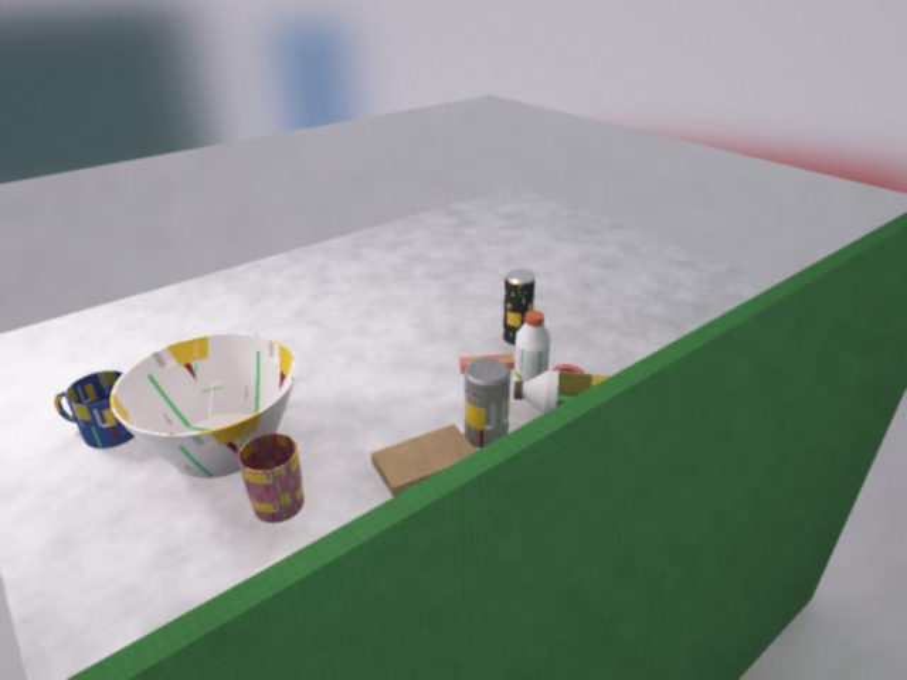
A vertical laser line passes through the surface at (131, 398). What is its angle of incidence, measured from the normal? 69 degrees
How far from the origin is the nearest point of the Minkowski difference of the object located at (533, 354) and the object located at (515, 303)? 7.8 centimetres
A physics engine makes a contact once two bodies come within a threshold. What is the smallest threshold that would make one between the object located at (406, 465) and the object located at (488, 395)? 0.7 centimetres
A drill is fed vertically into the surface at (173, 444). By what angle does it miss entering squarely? 71 degrees
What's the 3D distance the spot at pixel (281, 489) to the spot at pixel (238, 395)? 26.6 centimetres
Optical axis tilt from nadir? 58 degrees
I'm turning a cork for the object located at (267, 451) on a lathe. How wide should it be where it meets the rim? 6.9 centimetres
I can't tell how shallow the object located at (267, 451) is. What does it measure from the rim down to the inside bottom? 8.7 centimetres
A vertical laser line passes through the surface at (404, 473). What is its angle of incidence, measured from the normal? 1 degree
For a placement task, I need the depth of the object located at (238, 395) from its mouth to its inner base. 11.7 centimetres
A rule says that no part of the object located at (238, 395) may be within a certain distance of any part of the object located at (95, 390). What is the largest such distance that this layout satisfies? 2.6 centimetres
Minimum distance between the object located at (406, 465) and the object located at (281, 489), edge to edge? 10.4 centimetres
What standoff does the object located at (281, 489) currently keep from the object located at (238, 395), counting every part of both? 1.4 centimetres
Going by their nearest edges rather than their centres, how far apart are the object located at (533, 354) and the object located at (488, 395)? 10.3 centimetres
